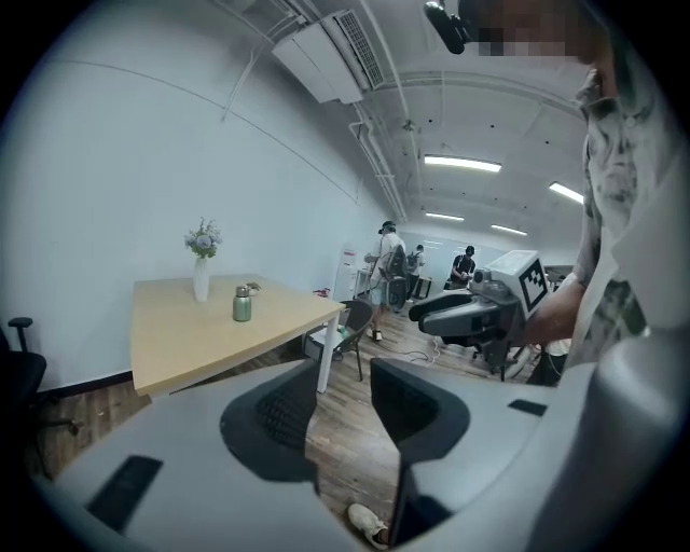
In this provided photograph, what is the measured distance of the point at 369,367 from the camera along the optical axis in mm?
1650

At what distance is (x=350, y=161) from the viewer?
110.18 inches

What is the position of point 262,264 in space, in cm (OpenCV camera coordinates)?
(-89.5, -14.9, 164.1)

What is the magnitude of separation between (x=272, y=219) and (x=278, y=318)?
4.382ft

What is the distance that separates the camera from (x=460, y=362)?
1.859m

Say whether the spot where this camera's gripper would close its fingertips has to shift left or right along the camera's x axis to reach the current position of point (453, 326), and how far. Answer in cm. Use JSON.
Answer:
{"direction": "right", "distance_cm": 11.9}

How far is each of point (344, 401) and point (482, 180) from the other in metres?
6.096

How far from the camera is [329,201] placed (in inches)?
98.19

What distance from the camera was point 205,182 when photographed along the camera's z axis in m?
0.926

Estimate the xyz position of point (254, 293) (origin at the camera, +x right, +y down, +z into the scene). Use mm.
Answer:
(-549, 94, 911)

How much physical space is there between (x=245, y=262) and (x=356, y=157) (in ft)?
10.025

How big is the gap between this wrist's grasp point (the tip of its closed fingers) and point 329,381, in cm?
153.2

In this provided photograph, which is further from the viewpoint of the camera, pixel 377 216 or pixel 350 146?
pixel 377 216

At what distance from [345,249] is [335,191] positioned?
1.127 m

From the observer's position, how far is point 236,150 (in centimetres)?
104.9

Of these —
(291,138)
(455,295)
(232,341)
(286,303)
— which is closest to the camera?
(455,295)

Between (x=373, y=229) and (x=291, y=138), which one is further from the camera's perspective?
(x=373, y=229)

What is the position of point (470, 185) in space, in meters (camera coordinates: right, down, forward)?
(4.019, -2.977, 4.034)

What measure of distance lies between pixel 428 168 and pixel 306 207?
412.9cm

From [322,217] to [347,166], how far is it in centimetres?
126.8

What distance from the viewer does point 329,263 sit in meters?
2.900

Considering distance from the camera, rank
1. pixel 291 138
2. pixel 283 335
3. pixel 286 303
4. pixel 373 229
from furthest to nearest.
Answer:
1. pixel 373 229
2. pixel 291 138
3. pixel 286 303
4. pixel 283 335

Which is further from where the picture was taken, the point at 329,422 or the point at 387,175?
the point at 387,175

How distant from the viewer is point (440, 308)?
0.214 metres

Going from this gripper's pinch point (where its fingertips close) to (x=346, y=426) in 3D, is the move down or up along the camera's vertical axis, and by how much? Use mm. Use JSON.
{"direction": "down", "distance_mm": 984}

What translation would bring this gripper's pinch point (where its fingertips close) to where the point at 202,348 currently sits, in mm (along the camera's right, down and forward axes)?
(-438, 159, 261)

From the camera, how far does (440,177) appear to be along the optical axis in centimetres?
418.8
